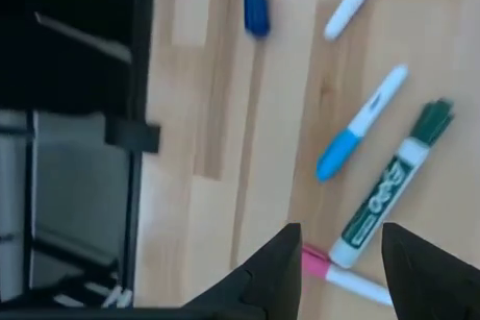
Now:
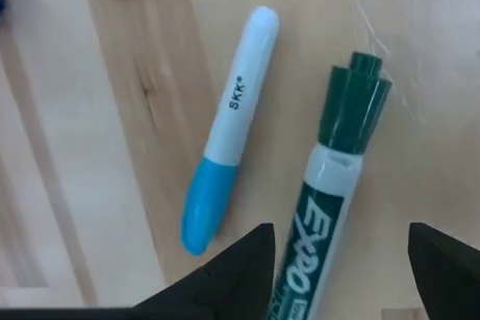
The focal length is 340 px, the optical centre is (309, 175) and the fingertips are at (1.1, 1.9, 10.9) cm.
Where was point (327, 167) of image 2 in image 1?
[409, 149]
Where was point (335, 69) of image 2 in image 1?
[428, 104]
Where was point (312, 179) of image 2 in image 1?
[399, 154]
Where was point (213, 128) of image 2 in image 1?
[357, 116]
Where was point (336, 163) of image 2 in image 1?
[415, 149]
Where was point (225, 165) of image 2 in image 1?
[356, 135]
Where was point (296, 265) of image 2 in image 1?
[377, 196]
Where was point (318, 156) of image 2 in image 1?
[406, 143]
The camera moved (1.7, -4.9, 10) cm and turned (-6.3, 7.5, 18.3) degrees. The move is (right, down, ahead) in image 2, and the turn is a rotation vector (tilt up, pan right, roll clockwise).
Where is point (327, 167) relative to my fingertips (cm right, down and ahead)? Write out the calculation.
Match in image 1: (409, 149)
Lens distortion: small
Corrected for the turn = (409, 149) rotated by (6.3, -7.5, -18.3) degrees = (345, 90)
Shift in y = 90 - 167 = -77 px
Pixels from centre = 90 - 175 = -85 px
Depth = (focal length × move down - pixels from centre × move ahead) / shift = (340 × (-4.9) - (-85) × 10) / (-77) = (-1666 - (-850)) / (-77) = -816 / (-77) = 10.6 cm
Right of the camera = (x - centre x) × depth / focal length = (327 - 309) × 10.6 / 340 = 0.6 cm
Down from the camera = (y - centre y) × depth / focal length = (167 - 175) × 10.6 / 340 = -0.2 cm
Offset = (right, down, depth) - fingertips = (0.6, -0.2, 10.6) - (1.1, 1.9, 10.9) = (-0.5, -2.1, -0.3) cm
Between the fingers? no
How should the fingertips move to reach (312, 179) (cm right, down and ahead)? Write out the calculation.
Match in image 1: (399, 154)
Lens distortion: small
Corrected for the turn = (399, 154) rotated by (6.3, -7.5, -18.3) degrees = (338, 97)
Shift in y = 97 - 179 = -82 px
Pixels from centre = 97 - 175 = -78 px
Depth = (focal length × move down - pixels from centre × move ahead) / shift = (340 × (-4.9) - (-78) × 10) / (-82) = (-1666 - (-780)) / (-82) = -886 / (-82) = 10.8 cm
Right of the camera = (x - centre x) × depth / focal length = (312 - 309) × 10.8 / 340 = 0.1 cm
Down from the camera = (y - centre y) × depth / focal length = (179 - 175) × 10.8 / 340 = 0.1 cm
Offset = (right, down, depth) - fingertips = (0.1, 0.1, 10.8) - (1.1, 1.9, 10.9) = (-1.0, -1.8, -0.1) cm
Between the fingers? maybe
